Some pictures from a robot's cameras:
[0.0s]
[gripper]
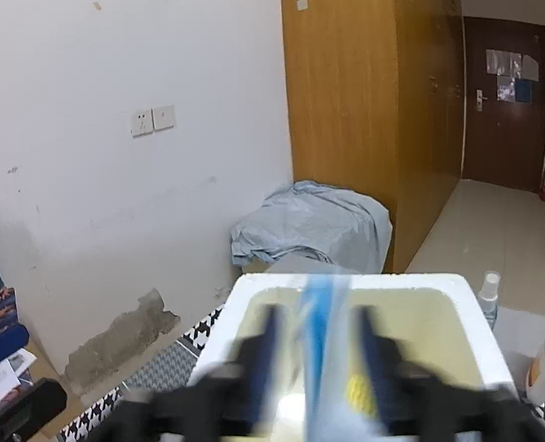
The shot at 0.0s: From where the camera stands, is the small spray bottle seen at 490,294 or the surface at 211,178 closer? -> small spray bottle seen at 490,294
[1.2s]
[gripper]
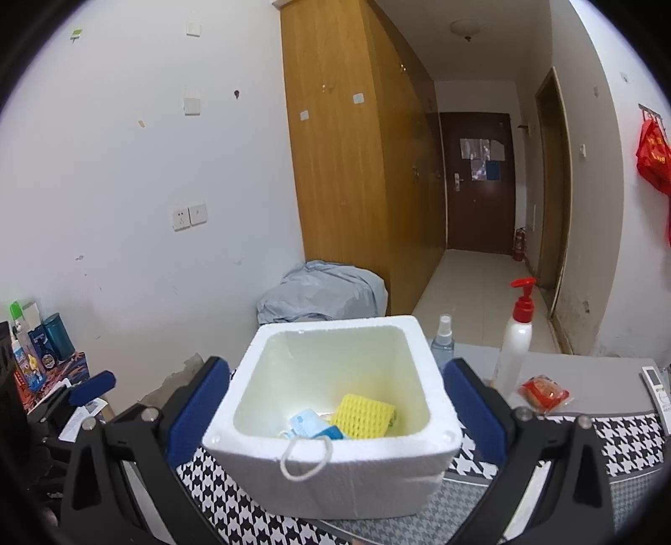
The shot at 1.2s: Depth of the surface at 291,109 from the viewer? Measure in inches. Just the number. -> 52.1
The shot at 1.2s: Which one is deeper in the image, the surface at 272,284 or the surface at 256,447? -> surface at 272,284
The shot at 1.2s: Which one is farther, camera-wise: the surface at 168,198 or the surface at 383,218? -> surface at 383,218
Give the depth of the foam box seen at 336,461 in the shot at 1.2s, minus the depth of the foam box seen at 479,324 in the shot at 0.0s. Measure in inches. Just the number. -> -0.8
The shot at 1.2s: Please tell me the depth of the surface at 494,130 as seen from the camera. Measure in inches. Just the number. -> 99.8
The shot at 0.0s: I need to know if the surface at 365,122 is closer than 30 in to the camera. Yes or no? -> no
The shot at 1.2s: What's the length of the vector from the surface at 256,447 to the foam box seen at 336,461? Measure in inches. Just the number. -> 2.1
